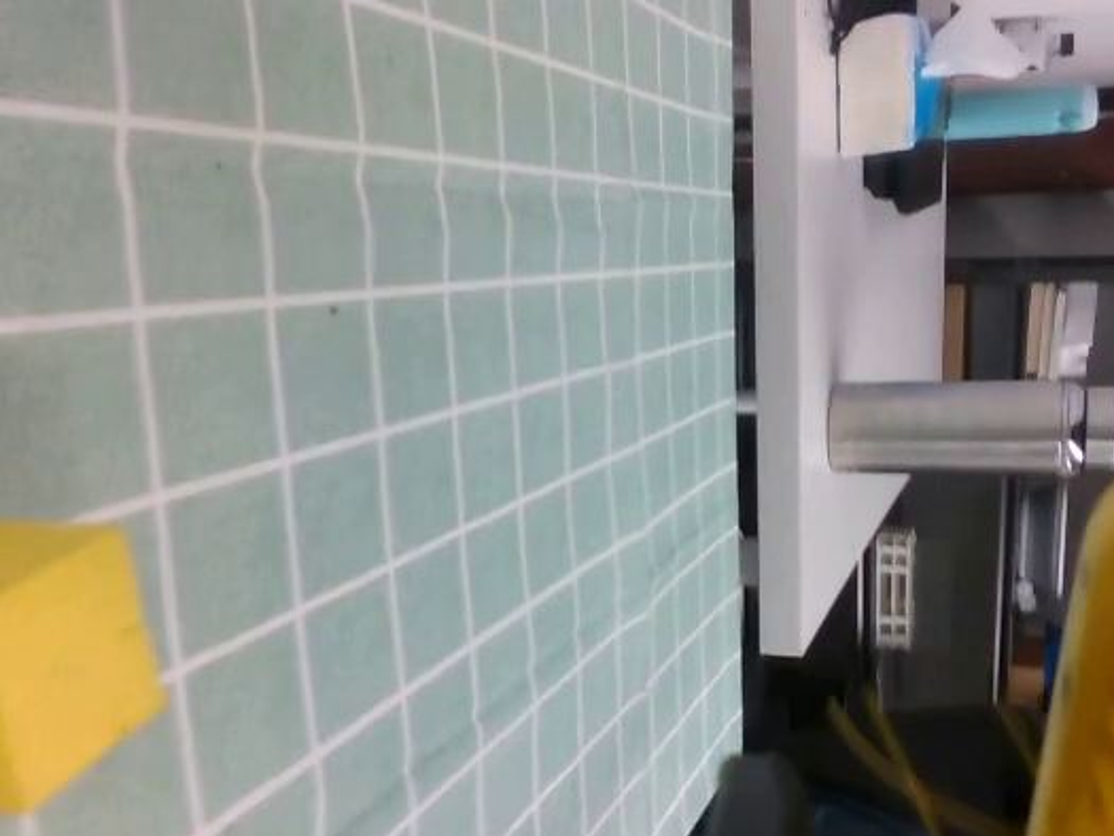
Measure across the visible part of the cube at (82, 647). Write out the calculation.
Actual size ≈ 4.1 cm
Endpoints: (82, 525), (82, 773)
Size in pixels = 773 - 525 = 248 px
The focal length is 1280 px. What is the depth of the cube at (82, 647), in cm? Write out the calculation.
Distance = focal length * actual size / size in pixels = 1280 * 4.1 / 248 = 21.2 cm
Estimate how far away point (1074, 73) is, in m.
2.091
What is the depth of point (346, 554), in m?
0.350
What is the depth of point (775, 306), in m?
0.925
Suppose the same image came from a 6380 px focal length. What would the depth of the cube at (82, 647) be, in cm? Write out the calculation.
Distance = focal length * actual size / size in pixels = 6380 * 4.1 / 248 = 105.5 cm
